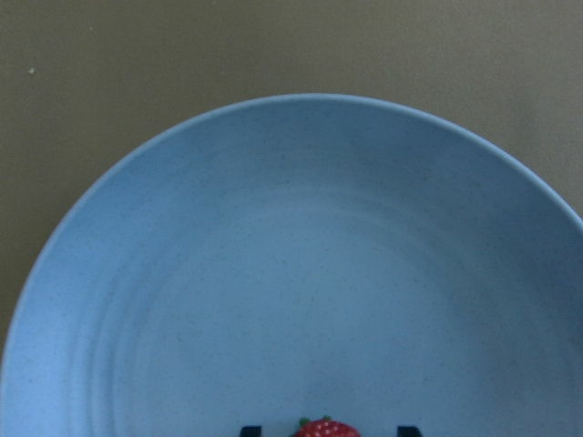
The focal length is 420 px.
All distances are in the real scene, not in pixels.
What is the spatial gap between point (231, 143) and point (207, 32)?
6.6 centimetres

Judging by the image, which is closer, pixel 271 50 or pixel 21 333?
pixel 21 333

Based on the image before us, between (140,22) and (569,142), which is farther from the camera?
(140,22)

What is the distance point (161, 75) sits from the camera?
7.44 inches

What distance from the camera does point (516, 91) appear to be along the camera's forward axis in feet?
0.549

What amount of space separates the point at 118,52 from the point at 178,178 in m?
0.079

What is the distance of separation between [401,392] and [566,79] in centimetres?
13.8

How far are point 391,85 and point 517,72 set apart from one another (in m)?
0.050

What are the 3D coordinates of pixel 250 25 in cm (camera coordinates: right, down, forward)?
(-1.8, -8.5, 18.5)

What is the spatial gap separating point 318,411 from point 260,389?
2.4 cm

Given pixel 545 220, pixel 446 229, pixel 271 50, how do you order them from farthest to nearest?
pixel 271 50
pixel 446 229
pixel 545 220

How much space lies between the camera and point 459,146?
14.3 centimetres

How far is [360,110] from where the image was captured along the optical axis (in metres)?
0.143

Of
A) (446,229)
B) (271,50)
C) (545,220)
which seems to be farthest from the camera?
(271,50)

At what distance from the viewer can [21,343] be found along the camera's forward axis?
153 mm

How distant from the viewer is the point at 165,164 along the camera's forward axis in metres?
0.153

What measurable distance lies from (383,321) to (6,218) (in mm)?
174

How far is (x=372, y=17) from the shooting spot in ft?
0.584

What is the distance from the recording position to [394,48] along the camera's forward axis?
0.576 ft

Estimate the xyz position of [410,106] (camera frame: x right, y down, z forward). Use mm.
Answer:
(48, -45, 172)

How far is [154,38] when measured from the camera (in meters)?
0.191

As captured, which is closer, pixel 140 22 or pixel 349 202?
pixel 349 202

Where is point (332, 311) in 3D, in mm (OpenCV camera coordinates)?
(16, 38, 167)
